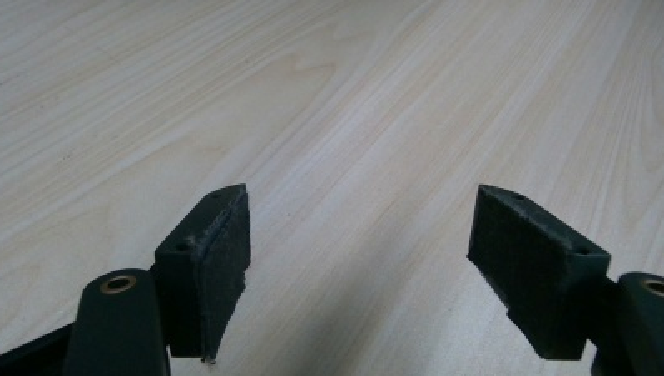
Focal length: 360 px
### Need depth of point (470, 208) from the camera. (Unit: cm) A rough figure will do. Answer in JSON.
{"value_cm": 17}

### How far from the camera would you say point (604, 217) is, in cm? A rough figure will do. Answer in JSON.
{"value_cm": 17}

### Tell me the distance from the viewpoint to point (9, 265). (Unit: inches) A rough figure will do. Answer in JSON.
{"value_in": 5}

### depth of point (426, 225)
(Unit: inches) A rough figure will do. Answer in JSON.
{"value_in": 6}

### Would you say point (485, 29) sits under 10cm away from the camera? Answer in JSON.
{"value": false}

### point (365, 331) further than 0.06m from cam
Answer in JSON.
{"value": true}

